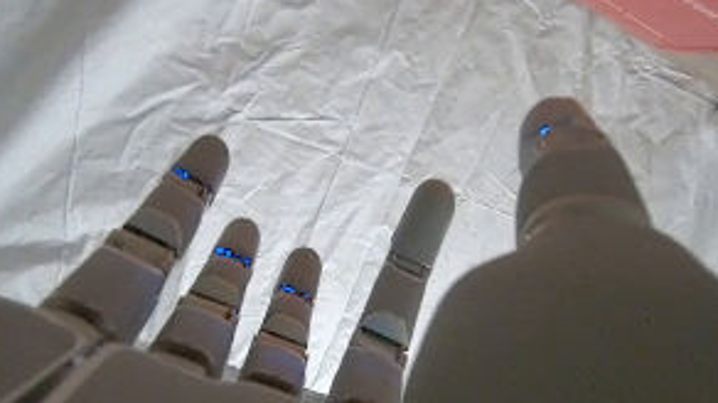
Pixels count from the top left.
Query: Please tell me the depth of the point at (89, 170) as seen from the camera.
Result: 35 in
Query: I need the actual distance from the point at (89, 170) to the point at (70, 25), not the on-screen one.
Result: 8 in
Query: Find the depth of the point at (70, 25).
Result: 31 in
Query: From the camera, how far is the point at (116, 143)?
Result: 34 in
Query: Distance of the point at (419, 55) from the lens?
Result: 34 in
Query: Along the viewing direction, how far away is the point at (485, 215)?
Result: 40 in
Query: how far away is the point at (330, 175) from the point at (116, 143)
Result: 14 in
